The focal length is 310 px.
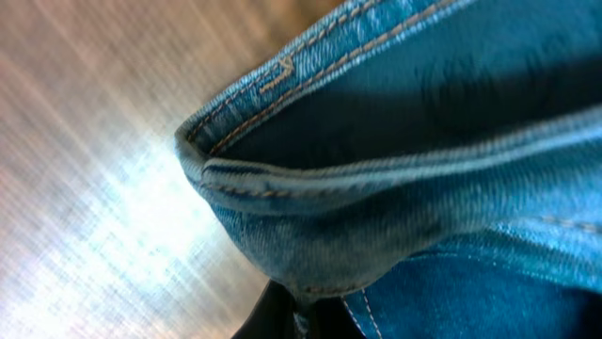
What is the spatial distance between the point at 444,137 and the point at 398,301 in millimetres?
54

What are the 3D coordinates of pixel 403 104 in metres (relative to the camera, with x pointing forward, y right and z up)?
(0.075, 0.025, 0.016)

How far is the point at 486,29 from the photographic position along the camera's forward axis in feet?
0.230

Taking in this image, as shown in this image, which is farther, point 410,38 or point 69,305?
point 69,305

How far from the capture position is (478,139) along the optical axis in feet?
0.252

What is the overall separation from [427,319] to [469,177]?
0.172 ft

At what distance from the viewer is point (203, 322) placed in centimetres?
10.5

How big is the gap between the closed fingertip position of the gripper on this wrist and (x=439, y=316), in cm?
4.9

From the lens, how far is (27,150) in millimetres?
82

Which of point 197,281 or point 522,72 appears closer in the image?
point 522,72

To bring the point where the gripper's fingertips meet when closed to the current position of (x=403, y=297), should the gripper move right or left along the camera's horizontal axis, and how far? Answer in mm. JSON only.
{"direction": "right", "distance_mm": 33}

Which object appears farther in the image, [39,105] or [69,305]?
[69,305]

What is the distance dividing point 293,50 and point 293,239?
4.8 centimetres

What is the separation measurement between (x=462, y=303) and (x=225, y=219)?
0.079 metres

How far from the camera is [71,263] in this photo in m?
0.095

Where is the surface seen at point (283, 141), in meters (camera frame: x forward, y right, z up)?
(0.079, -0.005, 0.007)

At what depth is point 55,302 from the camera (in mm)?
101

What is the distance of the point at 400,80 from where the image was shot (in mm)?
74

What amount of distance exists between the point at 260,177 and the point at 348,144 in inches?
0.94

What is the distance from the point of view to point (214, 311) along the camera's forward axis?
103mm

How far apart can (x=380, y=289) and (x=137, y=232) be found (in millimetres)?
76

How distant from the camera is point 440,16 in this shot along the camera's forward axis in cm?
7.0

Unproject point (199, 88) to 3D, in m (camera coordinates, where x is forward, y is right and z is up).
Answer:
(0.076, -0.026, 0.021)

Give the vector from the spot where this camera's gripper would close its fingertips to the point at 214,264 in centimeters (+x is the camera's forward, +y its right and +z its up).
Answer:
(0.1, -2.6, 0.4)

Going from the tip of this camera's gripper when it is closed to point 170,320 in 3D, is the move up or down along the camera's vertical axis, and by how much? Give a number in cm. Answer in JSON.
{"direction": "down", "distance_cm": 1.8}
